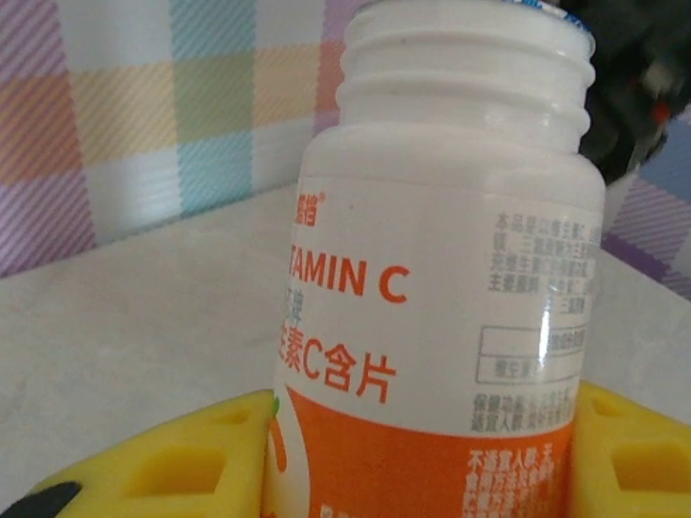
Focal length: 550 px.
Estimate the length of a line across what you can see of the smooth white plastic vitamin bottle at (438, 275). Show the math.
Real size ≈ 4.0 cm
Opposite edges: (289, 257), (588, 293)
Apparent size = sqrt((588 - 289)^2 + (293 - 257)^2) = 301 px
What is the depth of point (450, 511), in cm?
6.3
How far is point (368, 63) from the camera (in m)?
0.07
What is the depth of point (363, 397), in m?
0.07
